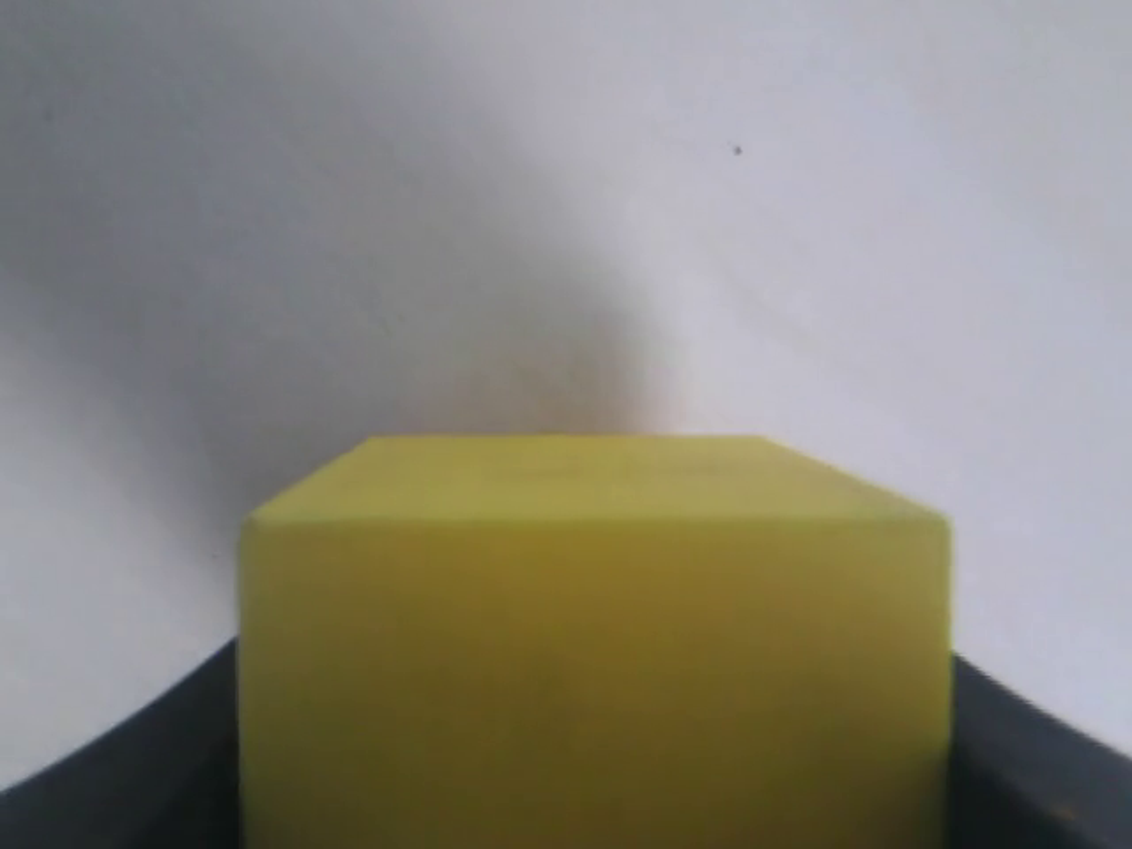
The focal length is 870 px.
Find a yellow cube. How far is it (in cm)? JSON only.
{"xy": [593, 639], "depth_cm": 7.1}
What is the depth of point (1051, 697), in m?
0.16
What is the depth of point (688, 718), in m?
0.07
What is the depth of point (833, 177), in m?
0.15
